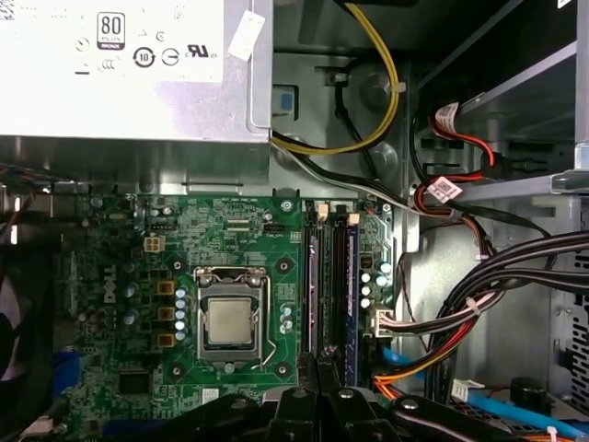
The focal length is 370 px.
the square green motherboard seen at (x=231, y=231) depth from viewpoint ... 26 centimeters
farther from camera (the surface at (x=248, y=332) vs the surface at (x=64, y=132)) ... The surface at (x=248, y=332)
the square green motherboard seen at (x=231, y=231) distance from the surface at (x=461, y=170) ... 18 centimeters
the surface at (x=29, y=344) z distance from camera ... 19 centimeters
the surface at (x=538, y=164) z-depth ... 28 centimeters
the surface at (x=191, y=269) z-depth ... 26 centimeters
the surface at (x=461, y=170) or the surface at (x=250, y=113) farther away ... The surface at (x=461, y=170)
